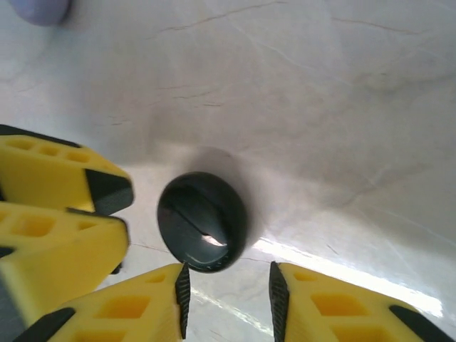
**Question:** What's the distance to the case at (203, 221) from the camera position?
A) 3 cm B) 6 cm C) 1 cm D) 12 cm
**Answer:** D)

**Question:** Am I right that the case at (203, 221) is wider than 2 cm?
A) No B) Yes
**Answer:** B)

